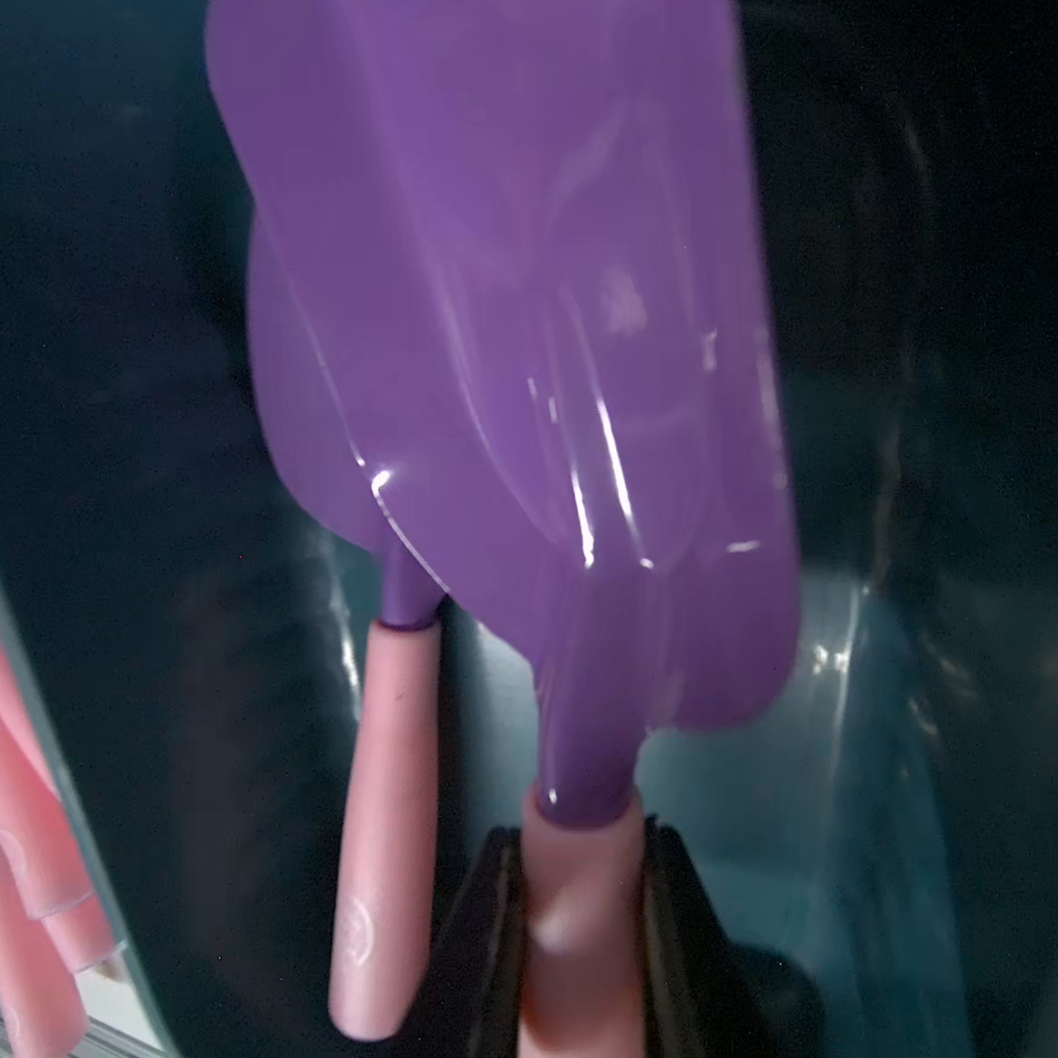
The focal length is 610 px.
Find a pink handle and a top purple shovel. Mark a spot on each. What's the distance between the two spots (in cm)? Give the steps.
Pink handle: pixel (382, 935), depth ~ 14.5 cm
Top purple shovel: pixel (496, 158), depth ~ 5.9 cm
Gap in the image plane ~ 13.2 cm
Depth gap = 14.5 - 5.9 = 8.6 cm
Distance = sqrt(gap in the image plane**2 + depth gap**2) = sqrt(13.2**2 + 8.6**2) = 15.8 cm
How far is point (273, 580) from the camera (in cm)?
14.1
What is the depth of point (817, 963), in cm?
14.8
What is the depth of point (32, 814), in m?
0.220
